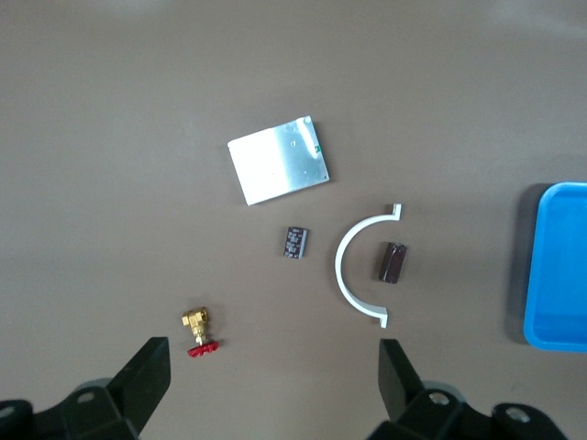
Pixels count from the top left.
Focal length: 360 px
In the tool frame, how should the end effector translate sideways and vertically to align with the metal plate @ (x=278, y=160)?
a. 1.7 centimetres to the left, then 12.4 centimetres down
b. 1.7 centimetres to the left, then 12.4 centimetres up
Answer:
b
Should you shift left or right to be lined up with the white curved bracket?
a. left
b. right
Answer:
b
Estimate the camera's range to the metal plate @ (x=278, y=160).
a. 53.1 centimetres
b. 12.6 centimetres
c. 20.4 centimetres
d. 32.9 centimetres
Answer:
a
